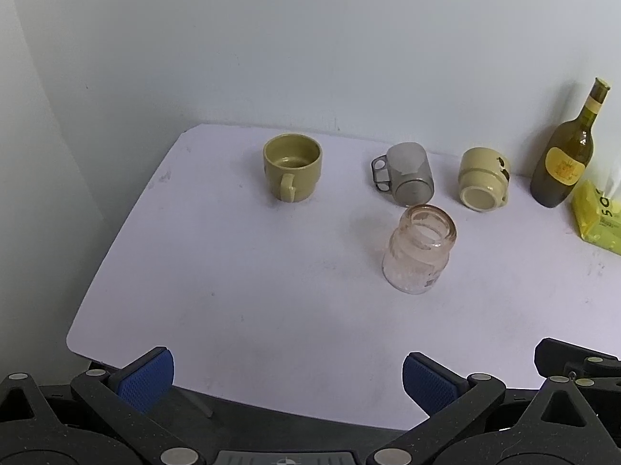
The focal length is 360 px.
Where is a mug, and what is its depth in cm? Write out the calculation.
Pixel: (291, 157)
Edges: (264, 168), (320, 168)
Apparent span = 320 - 264 = 56 px
Actual span ~ 7.9 cm
Distance = focal length * actual span / apparent span = 360 * 7.9 / 56 = 50.8 cm
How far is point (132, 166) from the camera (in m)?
0.813
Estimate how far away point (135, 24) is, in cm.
50.5
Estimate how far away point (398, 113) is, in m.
0.580
